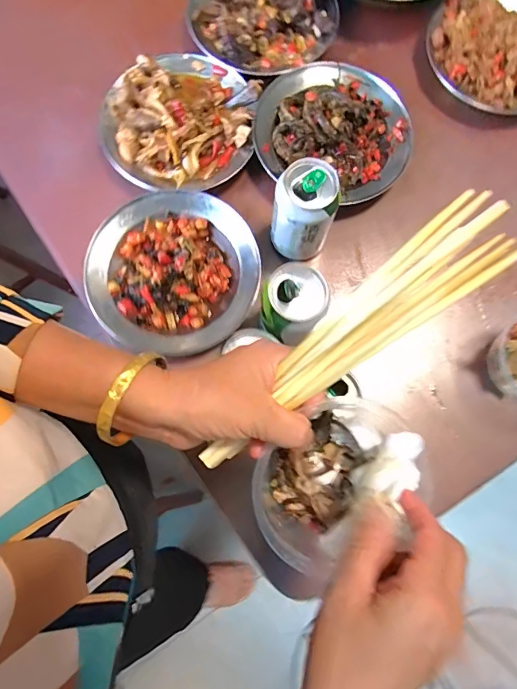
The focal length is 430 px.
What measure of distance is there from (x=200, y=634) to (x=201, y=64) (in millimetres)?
1344

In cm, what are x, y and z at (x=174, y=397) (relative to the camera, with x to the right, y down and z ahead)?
(-4.9, 3.1, 25.1)

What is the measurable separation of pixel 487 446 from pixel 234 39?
56.7 cm

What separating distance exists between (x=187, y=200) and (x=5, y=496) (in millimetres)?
373

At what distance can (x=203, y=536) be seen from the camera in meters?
1.141

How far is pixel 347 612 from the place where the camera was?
0.718ft

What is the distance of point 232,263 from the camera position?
0.503 meters

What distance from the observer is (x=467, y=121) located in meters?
0.552

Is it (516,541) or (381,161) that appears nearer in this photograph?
(381,161)

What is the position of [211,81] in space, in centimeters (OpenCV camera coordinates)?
(-6.0, -33.6, 54.5)

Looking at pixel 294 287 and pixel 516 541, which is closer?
pixel 294 287

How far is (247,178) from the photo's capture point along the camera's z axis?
53.0cm

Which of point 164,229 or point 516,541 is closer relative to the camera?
point 164,229

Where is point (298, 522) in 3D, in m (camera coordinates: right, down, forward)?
(0.030, 0.133, 0.320)

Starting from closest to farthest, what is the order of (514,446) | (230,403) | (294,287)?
(230,403) → (294,287) → (514,446)

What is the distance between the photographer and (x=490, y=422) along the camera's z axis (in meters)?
0.486

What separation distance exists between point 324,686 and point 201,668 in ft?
3.864

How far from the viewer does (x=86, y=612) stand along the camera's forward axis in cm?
22.9

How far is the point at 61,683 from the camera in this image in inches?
7.82

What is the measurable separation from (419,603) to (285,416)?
0.116m

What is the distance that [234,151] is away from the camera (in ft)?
1.709

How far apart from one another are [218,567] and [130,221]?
3.127ft

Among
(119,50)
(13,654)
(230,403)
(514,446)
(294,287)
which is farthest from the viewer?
(119,50)
